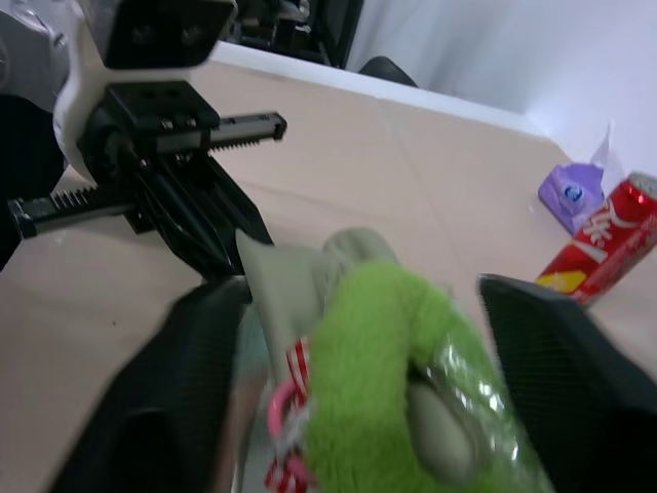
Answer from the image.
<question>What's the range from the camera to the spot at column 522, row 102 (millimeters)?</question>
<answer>878 millimeters</answer>
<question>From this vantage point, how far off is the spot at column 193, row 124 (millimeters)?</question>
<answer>165 millimeters</answer>
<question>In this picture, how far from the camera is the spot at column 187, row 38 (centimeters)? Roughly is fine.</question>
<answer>16 centimeters</answer>
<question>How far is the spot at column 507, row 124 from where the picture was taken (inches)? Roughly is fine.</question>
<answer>31 inches</answer>
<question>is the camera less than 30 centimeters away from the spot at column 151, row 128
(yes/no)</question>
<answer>yes</answer>
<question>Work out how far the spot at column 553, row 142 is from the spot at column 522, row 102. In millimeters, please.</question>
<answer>145 millimeters</answer>
